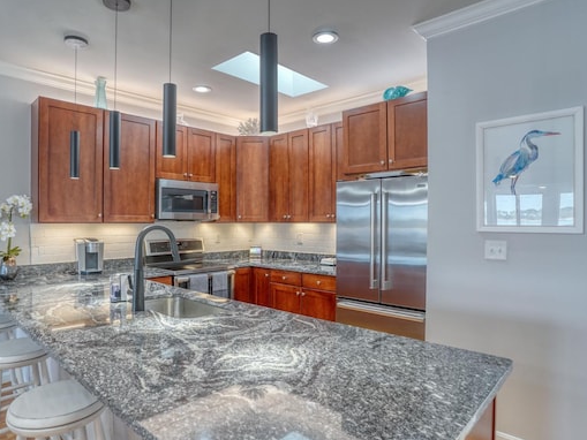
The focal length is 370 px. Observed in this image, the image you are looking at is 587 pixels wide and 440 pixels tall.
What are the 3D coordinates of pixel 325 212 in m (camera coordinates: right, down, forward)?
(0.34, -0.08, 3.99)

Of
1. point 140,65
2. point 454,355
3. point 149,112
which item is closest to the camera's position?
point 454,355

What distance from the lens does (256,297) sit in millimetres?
4272

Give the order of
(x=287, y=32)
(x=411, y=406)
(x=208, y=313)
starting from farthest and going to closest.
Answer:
(x=287, y=32), (x=208, y=313), (x=411, y=406)

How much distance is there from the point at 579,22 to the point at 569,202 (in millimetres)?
989

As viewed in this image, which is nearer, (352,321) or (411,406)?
(411,406)

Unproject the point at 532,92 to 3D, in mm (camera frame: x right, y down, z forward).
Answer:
(1398, -748, 2282)

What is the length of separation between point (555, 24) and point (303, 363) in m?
2.37

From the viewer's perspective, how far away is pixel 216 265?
4085 mm

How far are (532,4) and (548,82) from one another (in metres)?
0.48

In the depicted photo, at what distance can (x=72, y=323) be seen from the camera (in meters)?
1.64

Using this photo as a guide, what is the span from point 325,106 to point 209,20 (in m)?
2.12

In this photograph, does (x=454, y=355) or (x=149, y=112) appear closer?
(x=454, y=355)

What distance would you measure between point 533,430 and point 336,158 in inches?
105

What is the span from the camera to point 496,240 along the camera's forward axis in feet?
7.85

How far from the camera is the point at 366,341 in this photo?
4.87 ft

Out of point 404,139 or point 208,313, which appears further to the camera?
point 404,139

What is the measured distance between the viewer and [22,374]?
2691 mm

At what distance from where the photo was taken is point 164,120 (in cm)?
190

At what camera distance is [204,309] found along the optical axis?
2084 millimetres

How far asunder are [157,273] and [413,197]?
2393 millimetres

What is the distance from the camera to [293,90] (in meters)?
3.99

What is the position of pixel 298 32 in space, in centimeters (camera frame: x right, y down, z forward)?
(3, -131, 264)
